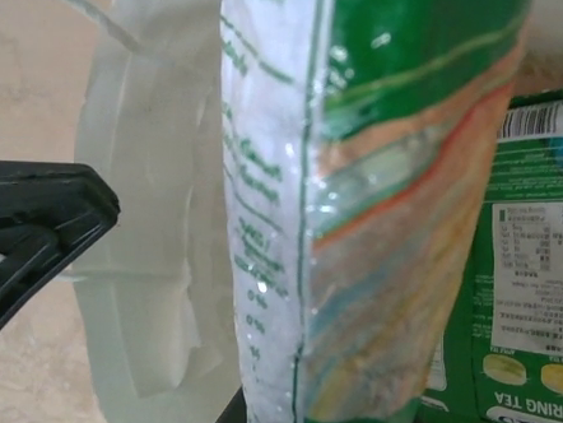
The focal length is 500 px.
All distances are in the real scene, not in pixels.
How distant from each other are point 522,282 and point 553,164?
0.156ft

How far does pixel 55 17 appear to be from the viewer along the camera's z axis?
57.3 cm

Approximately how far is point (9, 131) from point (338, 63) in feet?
2.022

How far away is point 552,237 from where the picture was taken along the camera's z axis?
18.6 cm

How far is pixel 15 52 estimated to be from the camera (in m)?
0.594

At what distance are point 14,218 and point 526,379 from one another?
18.2 centimetres

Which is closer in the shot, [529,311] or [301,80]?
[301,80]

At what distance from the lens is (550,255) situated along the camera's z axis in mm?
185

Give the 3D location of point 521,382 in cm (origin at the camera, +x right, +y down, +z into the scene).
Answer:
(9.4, 6.7, 18.8)

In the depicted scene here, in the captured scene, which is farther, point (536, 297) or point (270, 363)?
point (536, 297)

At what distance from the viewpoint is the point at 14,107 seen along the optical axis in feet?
1.903

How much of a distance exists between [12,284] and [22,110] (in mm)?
515

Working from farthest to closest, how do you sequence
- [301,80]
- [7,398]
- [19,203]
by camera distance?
[7,398], [19,203], [301,80]

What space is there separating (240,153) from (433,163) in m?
0.021

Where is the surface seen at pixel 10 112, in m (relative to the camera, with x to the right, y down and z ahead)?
(-0.302, -0.111, 0.581)

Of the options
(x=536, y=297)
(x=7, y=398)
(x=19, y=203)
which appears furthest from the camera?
(x=7, y=398)

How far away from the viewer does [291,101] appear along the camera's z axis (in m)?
0.051

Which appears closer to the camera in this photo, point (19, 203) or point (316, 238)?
point (316, 238)

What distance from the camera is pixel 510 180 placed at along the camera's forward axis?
19.8cm

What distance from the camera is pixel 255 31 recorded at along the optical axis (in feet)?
0.167

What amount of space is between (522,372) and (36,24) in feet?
1.998

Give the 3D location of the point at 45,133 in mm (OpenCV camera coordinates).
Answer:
(-251, -83, 551)

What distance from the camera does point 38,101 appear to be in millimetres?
563
